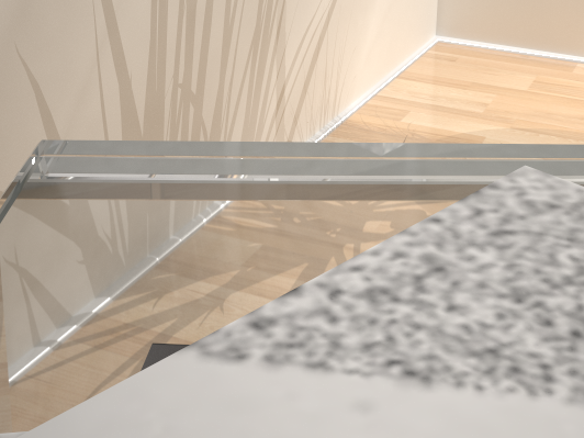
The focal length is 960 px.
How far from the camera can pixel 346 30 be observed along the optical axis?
1508mm

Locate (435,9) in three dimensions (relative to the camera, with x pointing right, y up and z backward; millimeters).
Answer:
(288, 419, -1914)

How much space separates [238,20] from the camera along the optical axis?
119 centimetres

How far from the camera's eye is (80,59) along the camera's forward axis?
36.7 inches

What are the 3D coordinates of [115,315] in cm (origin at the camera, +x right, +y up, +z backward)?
(-6, -3, -35)

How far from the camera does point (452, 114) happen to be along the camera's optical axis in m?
1.59

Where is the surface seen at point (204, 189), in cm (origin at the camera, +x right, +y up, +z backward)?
(-4, 1, -43)

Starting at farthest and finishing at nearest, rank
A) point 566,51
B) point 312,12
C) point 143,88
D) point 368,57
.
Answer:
point 566,51
point 368,57
point 312,12
point 143,88

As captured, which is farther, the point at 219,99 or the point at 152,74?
the point at 219,99

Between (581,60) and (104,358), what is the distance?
166cm

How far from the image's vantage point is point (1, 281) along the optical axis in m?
0.37

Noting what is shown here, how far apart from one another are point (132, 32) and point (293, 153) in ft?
1.89

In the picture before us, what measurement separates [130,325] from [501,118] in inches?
51.5

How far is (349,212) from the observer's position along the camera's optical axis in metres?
0.41

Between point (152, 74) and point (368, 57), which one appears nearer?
point (152, 74)

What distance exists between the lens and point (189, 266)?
1.23 ft

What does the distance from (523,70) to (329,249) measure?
4.89 ft

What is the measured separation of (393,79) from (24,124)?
961 mm

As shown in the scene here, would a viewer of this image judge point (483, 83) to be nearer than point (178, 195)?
No

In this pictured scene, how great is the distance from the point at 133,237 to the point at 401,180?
121mm

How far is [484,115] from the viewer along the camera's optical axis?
158 cm

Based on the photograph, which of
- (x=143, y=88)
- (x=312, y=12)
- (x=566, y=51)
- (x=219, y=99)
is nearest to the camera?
(x=143, y=88)

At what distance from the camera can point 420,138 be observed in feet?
4.91
